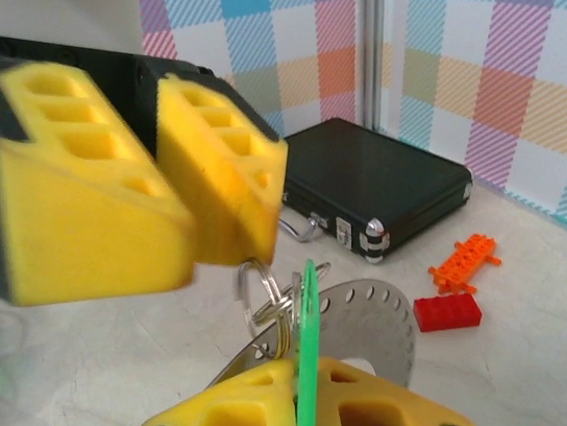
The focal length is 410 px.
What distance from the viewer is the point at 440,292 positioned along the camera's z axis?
469 millimetres

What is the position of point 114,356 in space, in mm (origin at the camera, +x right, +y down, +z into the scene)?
(-185, 157, 447)

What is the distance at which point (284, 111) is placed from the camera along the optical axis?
0.810 meters

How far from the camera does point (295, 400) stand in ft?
0.230

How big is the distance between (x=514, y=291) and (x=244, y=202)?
0.465m

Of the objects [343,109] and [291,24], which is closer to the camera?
[291,24]

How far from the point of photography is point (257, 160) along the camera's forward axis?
107 mm

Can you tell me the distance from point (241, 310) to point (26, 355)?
245mm

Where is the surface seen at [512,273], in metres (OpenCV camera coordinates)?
(0.278, 0.073, 0.485)

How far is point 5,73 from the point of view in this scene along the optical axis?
94 millimetres

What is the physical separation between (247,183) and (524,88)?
617 millimetres

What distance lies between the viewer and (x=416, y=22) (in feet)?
2.347

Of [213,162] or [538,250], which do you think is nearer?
[213,162]

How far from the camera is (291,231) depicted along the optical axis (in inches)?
23.18

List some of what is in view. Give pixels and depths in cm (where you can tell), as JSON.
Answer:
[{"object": "green key", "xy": [306, 321], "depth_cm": 6.4}, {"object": "keyring", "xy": [270, 308]}]

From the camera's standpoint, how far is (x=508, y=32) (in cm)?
57.2

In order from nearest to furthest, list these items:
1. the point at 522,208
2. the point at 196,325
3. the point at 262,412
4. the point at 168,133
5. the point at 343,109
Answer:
the point at 262,412 → the point at 168,133 → the point at 196,325 → the point at 522,208 → the point at 343,109

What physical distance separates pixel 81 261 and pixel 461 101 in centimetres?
72.3
